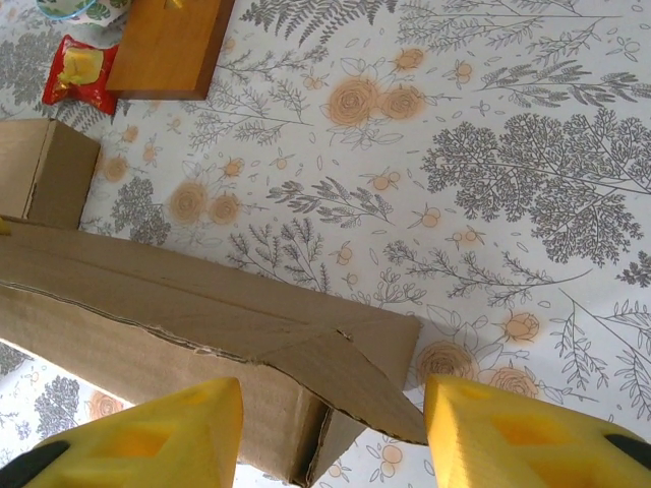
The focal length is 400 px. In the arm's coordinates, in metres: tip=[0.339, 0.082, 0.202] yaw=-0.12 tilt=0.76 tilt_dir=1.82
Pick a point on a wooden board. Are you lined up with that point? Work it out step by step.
Wooden board: pixel (168, 42)
Going straight down, the gripper lands at: (422, 364)
Error right in the picture ≈ -0.224 m
Error up in the picture ≈ 0.308 m
Picture right, in the arm's axes = (cos(yaw), sin(yaw)) = (cos(-0.12), sin(-0.12)) = (0.993, -0.120)
Picture up, in the arm's axes = (-sin(yaw), cos(yaw)) = (0.120, 0.993)
Move = error right × picture right + error up × picture up = -0.224 × (0.993, -0.120) + 0.308 × (0.120, 0.993) = (-0.185, 0.333) m
New position = tip + move = (0.339, 0.082) + (-0.185, 0.333) = (0.154, 0.415) m
Distance to move = √((-0.185)² + 0.333²) = 0.381 m
Lined up (within 0.02 m)? 0.381 ≥ 0.02, so no
